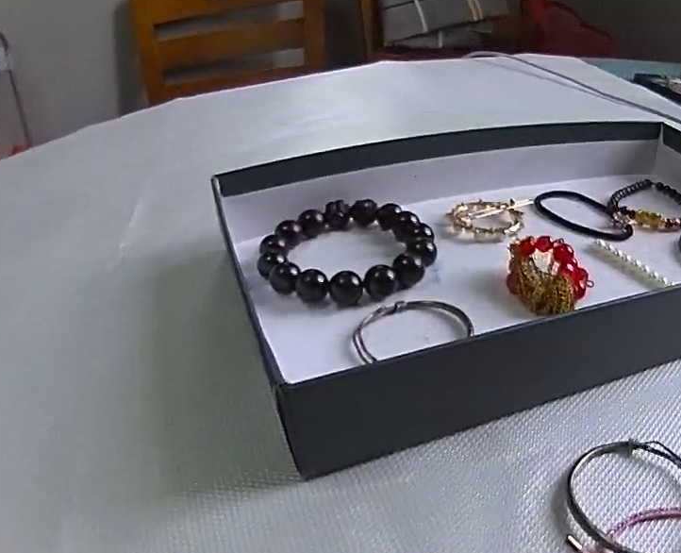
Is the shallow dark grey box at pixel x=544, y=360 farther from the camera than point x=236, y=145?
=> no
please estimate depth for the wooden chair at pixel x=230, y=33
(Unit: centimetres) Reply in plain English.
=> Around 118.8 cm.
What's the depth of point x=160, y=120 in this frame? (Unit: centimetres) Reply in plain English.
=> 55.7 cm.
